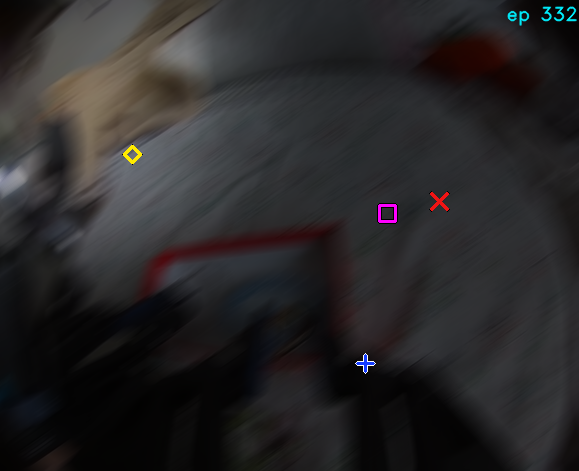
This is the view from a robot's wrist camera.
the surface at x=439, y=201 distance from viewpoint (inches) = 7.9
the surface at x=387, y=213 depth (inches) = 8.4
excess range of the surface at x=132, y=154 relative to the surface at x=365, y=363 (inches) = 15.6
